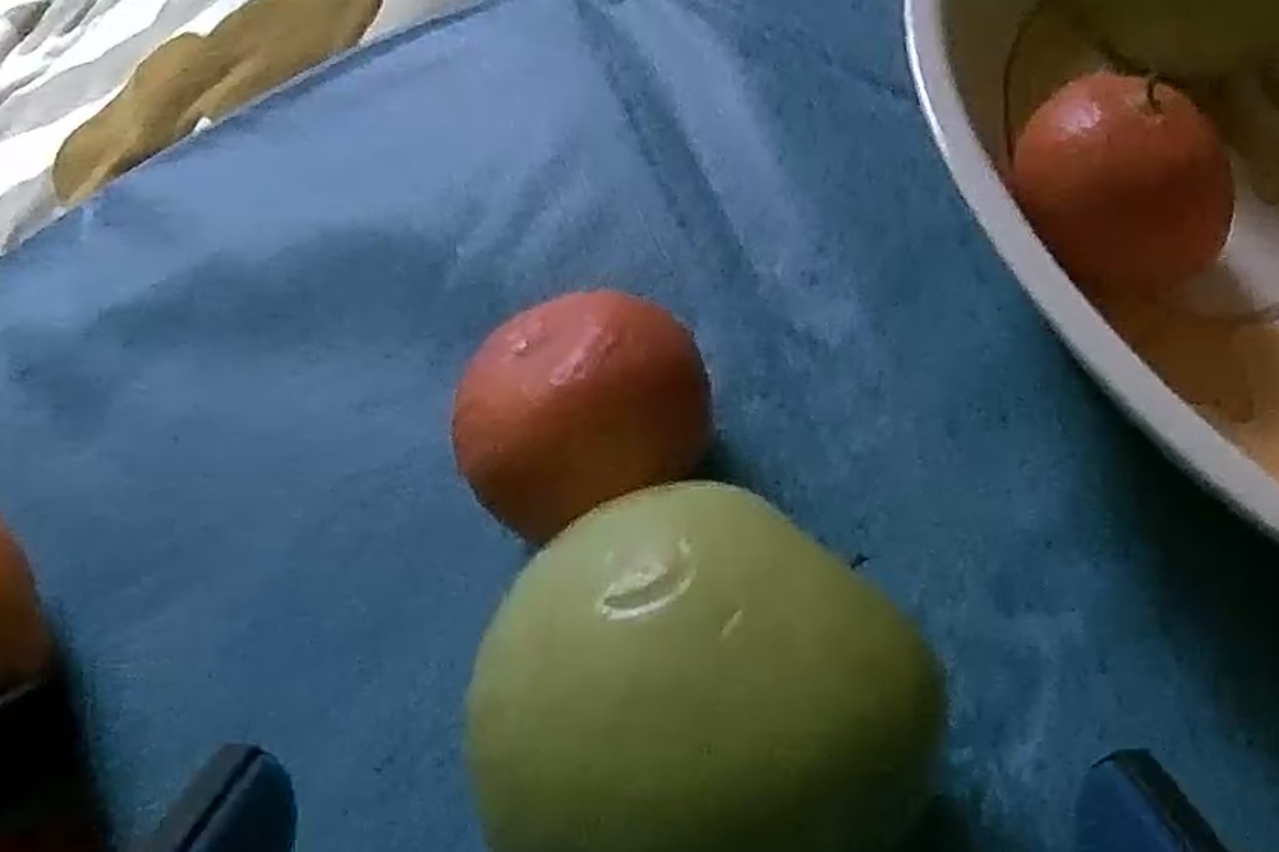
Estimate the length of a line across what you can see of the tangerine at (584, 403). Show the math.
Real span ≈ 3.7 cm
Opposite edges: (457, 460), (699, 353)
Span in the image = √((699 - 457)² + (460 - 353)²) = 265 px
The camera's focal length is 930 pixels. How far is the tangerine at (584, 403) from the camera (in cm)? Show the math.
Depth = focal length × real span / span in the image = 930 × 3.7 / 265 = 13.0 cm
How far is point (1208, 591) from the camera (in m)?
0.125
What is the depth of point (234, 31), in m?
0.513
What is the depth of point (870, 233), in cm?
16.0
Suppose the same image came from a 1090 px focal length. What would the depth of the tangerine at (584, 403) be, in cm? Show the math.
Depth = focal length × real span / span in the image = 1090 × 3.7 / 265 = 15.2 cm
